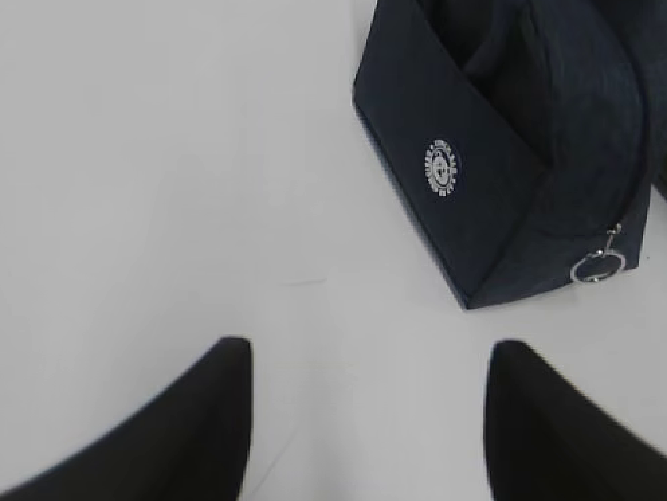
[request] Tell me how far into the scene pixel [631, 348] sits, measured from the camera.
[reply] 38.3 centimeters
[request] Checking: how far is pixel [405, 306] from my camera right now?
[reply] 40.3 centimeters
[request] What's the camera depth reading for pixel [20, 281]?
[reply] 42.7 centimeters
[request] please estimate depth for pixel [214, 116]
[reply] 50.6 centimeters
